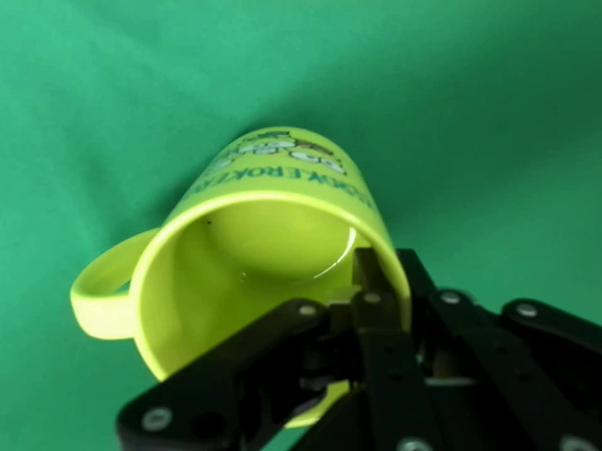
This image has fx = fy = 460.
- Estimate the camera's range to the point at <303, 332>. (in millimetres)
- Around 111 millimetres.
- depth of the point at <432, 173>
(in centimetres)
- 24.4 centimetres, roughly.
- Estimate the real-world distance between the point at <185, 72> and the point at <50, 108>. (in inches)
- Just about 2.6 inches.
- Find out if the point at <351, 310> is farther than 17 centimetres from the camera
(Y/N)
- N
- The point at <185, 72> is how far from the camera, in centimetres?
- The point at <185, 72> sits about 21.8 centimetres away.
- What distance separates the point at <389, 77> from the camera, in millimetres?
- It's 225 millimetres away.
